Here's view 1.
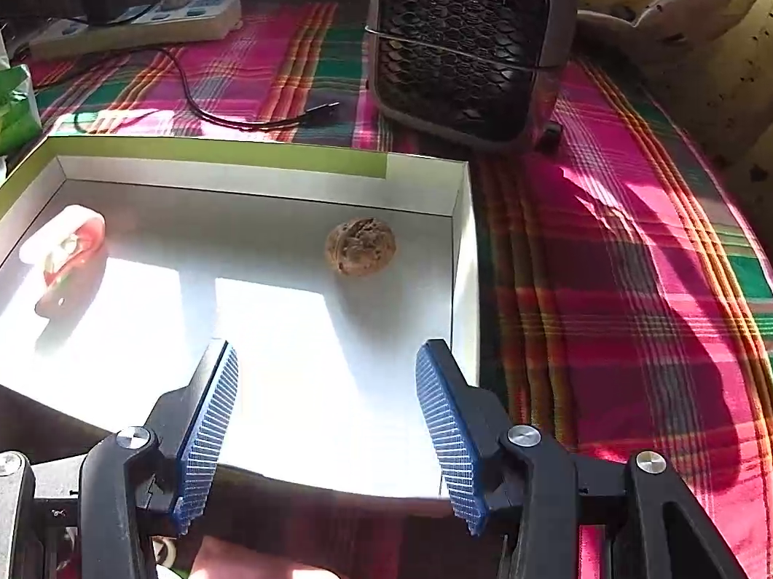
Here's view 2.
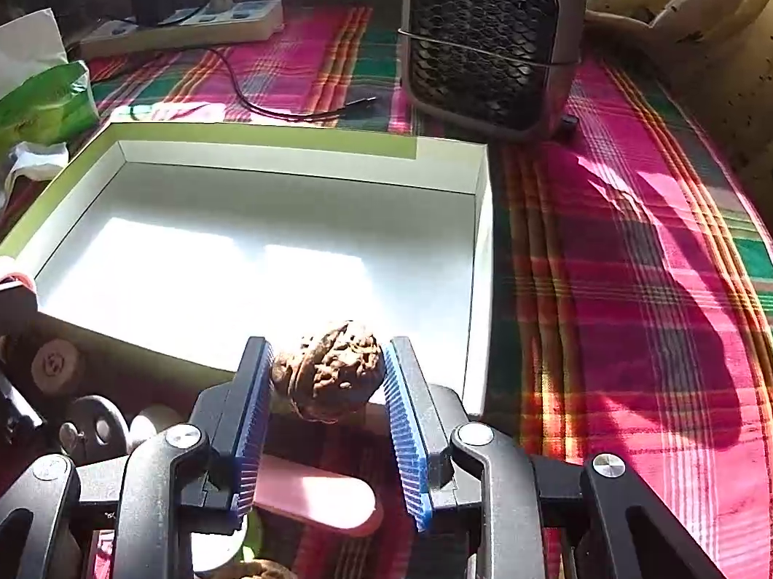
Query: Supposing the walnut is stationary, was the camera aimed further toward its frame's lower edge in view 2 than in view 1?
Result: no
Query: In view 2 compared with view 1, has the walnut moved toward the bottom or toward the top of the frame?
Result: toward the bottom
